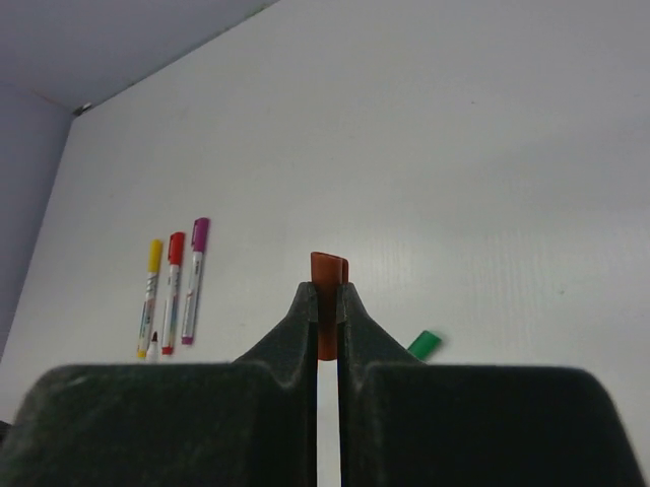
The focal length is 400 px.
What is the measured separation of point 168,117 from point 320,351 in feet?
1.856

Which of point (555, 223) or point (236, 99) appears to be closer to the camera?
point (555, 223)

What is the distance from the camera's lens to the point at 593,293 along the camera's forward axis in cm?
23.5

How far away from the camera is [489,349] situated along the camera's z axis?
0.258 meters

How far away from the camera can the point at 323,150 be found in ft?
1.280

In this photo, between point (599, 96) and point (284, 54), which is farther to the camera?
point (284, 54)

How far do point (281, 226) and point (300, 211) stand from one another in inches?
0.96

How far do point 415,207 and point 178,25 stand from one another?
1.704 ft

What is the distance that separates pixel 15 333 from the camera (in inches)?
25.65

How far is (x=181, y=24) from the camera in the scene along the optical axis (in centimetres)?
60.2

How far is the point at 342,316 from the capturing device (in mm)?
108

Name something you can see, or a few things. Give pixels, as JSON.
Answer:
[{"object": "red cap", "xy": [328, 304]}]

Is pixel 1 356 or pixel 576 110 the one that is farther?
pixel 1 356

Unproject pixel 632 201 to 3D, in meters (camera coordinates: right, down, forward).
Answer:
(0.182, -0.029, 0.238)

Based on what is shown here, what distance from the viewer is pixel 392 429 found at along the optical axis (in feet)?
0.104

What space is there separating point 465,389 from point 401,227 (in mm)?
290

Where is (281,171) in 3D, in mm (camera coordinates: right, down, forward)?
(-52, -80, 414)

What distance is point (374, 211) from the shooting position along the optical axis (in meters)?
0.338
